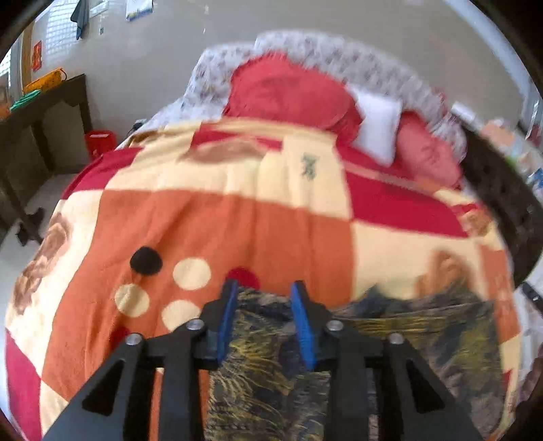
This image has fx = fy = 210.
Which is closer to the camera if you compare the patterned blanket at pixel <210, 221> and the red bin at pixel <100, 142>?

patterned blanket

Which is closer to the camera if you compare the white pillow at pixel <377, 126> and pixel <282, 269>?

pixel <282, 269>

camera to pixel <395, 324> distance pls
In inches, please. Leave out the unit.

6.4

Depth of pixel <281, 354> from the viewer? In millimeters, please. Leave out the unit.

149

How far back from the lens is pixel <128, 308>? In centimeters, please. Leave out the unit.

14.7

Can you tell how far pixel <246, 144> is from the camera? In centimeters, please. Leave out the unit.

29.3

